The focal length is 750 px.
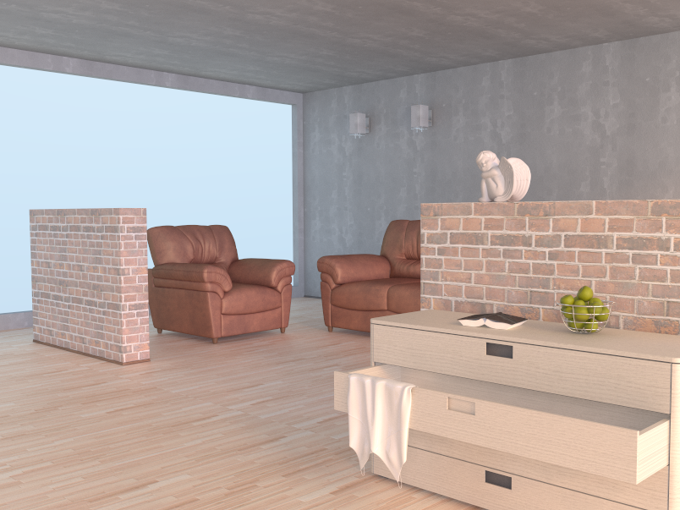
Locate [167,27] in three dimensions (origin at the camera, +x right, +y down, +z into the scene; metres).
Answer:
(-1.35, -1.77, 5.93)

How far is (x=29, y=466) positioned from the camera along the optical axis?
3.06 m

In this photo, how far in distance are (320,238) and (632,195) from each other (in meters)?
3.86

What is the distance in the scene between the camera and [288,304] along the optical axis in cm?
641

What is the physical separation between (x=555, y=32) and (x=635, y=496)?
4.70 meters

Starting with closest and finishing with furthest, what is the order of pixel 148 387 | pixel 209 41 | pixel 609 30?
pixel 148 387
pixel 609 30
pixel 209 41

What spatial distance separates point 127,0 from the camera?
17.0 ft

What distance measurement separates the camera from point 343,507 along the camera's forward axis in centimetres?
259

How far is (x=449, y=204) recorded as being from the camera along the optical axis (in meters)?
3.12

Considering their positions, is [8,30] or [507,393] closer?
[507,393]

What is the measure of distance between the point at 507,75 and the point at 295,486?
5.30 metres

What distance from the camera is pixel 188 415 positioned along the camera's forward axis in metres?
3.80

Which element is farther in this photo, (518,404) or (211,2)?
(211,2)

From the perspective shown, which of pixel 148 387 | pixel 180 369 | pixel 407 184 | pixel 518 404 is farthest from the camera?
pixel 407 184

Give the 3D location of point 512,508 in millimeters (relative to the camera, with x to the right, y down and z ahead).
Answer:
(563, 830, 2426)

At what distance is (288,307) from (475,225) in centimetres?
357

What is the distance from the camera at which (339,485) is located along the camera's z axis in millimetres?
2797

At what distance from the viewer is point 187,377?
4.69 m

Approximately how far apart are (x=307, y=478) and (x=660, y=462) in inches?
53.2

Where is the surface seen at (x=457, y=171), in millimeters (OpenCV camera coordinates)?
(1183, -844, 7537)

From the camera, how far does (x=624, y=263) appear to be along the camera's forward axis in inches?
102

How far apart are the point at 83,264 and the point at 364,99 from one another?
13.3 feet

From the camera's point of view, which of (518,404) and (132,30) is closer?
(518,404)
